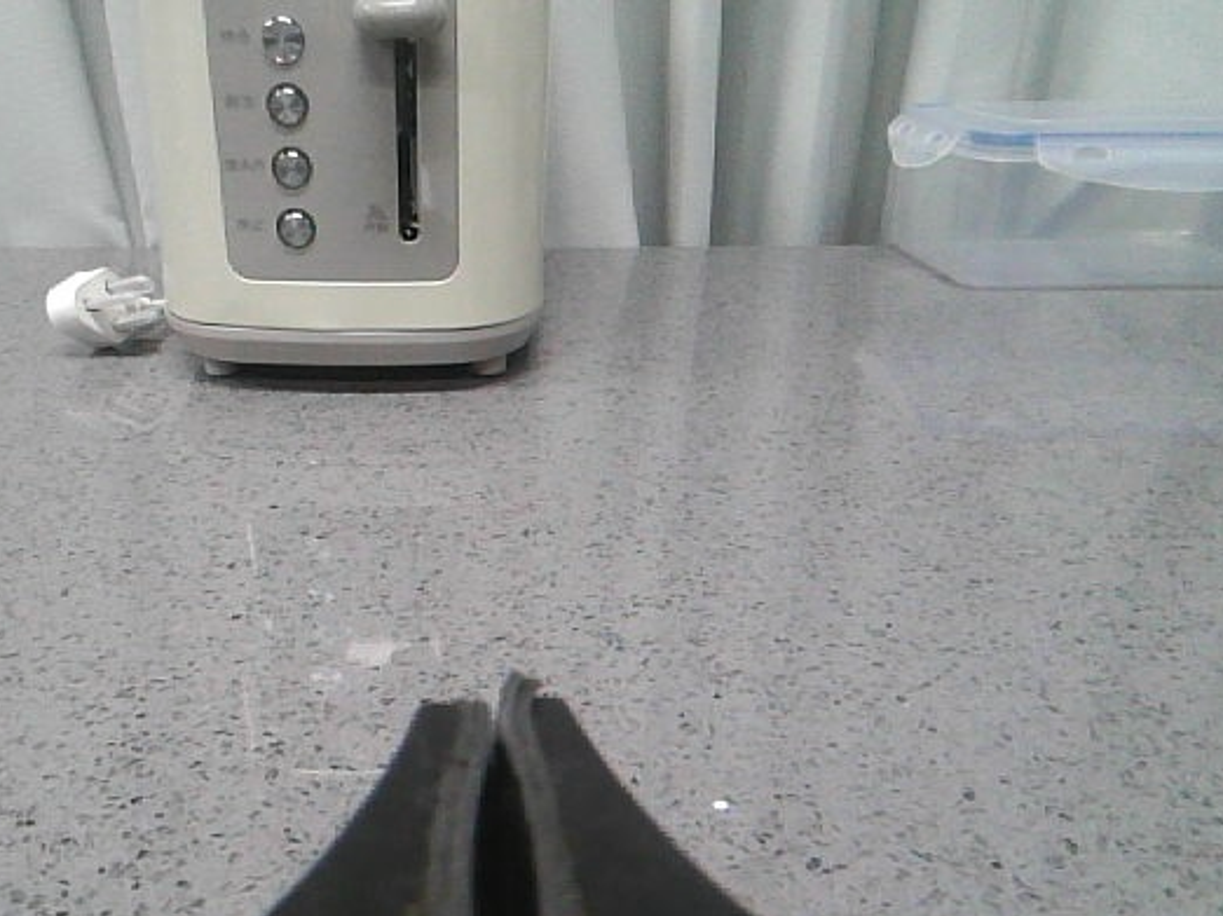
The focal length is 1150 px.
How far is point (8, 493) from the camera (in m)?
0.364
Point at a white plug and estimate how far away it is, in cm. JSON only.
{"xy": [99, 305], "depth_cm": 47.5}
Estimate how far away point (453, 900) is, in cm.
8.1
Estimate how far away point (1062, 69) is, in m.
0.669
